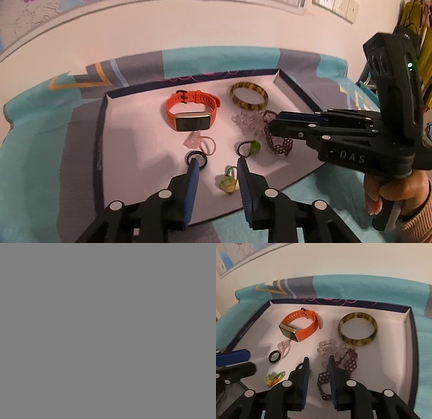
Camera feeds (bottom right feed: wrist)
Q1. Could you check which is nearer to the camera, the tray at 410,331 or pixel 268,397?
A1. pixel 268,397

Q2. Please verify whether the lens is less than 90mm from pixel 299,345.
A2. no

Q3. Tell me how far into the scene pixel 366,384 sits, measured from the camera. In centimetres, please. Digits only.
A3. 12.8

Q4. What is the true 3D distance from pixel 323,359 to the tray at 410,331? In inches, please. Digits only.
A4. 5.1

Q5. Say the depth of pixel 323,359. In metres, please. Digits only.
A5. 0.165

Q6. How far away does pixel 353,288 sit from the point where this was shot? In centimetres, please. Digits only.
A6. 23.7

